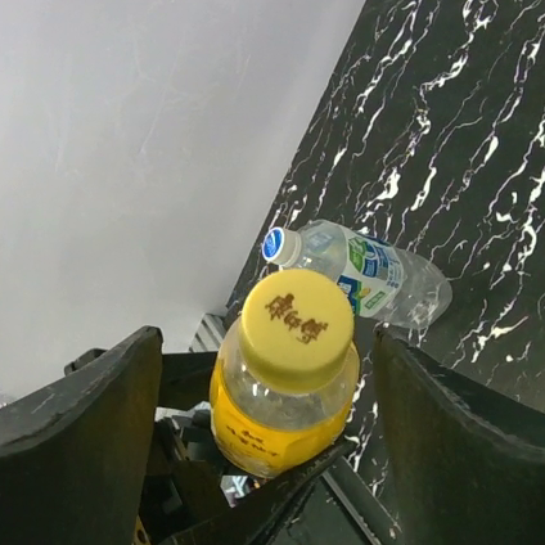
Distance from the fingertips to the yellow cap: 0.8in.
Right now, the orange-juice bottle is 0.7in from the gripper tips.
